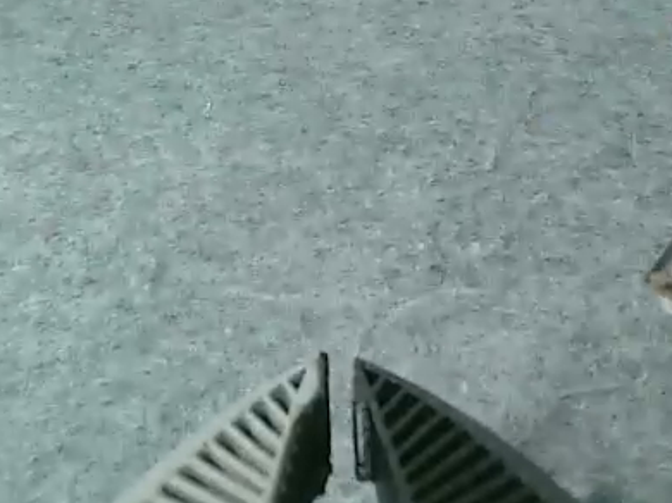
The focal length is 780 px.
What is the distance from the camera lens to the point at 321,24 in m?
0.352

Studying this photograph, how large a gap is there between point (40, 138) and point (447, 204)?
6.44 inches

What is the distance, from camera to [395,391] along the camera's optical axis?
0.124 m

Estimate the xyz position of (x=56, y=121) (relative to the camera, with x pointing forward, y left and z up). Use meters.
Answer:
(0.327, 0.112, 0.052)

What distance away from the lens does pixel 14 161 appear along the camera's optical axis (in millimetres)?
316

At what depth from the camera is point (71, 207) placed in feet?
0.988

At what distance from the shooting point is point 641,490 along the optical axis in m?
0.219

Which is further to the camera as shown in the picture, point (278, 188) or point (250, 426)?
point (278, 188)

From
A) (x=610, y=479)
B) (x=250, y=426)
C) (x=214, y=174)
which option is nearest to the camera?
(x=250, y=426)

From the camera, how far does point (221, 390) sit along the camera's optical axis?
24.9 centimetres

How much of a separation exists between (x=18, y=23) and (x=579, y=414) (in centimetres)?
29.7

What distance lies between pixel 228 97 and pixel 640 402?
0.660 feet

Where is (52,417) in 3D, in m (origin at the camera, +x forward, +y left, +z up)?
(0.253, 0.088, -0.052)

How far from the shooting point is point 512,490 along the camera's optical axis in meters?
0.096

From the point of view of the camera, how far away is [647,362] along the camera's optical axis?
0.793 ft

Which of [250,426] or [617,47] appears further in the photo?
[617,47]

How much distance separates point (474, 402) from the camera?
23.9 cm

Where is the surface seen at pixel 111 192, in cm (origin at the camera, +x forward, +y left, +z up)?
(30.4, 8.4, 2.2)

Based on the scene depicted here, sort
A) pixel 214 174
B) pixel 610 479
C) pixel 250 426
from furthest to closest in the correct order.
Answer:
pixel 214 174
pixel 610 479
pixel 250 426

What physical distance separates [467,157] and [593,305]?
0.078 m

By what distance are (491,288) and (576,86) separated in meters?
0.105

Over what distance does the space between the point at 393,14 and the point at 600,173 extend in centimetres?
12.6
